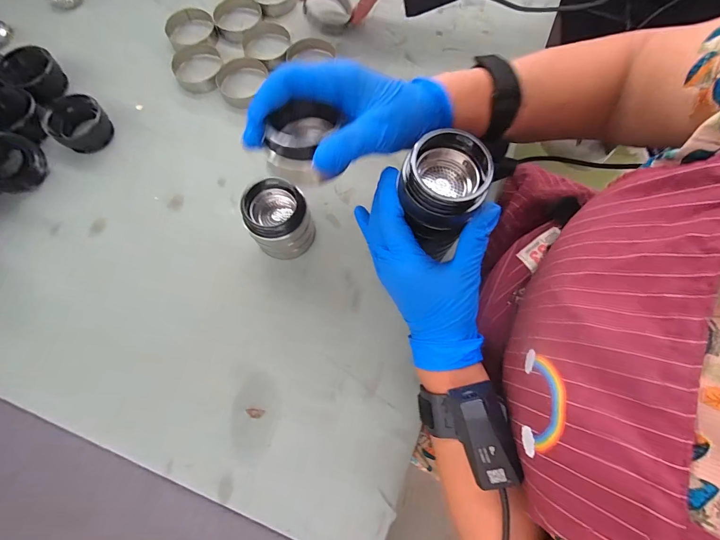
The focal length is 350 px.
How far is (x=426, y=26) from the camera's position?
500 millimetres

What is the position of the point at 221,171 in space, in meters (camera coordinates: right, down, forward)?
(-0.168, -0.119, 0.425)

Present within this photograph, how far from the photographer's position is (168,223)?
1.319ft

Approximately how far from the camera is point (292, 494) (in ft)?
1.049

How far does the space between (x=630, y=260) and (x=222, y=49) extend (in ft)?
1.756

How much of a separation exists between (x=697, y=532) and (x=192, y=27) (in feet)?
2.236

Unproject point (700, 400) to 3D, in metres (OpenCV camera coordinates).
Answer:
(0.151, 0.058, 0.156)

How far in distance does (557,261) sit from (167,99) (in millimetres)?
492

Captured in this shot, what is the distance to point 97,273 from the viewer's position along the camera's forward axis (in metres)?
0.395

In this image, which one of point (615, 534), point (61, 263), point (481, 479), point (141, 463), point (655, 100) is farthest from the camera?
point (61, 263)

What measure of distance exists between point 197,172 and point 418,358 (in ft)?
1.115

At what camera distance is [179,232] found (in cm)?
40.0

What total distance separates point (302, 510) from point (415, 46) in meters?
0.576

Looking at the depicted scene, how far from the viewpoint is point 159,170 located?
42.4cm

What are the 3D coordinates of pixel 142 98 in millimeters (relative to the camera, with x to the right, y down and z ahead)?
(-284, -224, 459)

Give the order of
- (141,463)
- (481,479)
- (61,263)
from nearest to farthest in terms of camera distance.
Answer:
(481,479), (141,463), (61,263)

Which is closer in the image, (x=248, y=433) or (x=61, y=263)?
(x=248, y=433)

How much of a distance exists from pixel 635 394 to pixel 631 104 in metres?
0.259

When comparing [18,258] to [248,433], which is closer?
[248,433]

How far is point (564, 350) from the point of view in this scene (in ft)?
0.708

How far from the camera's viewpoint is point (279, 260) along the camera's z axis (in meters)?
0.389

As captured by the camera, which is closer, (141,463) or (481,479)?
(481,479)

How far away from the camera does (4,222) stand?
0.400 metres
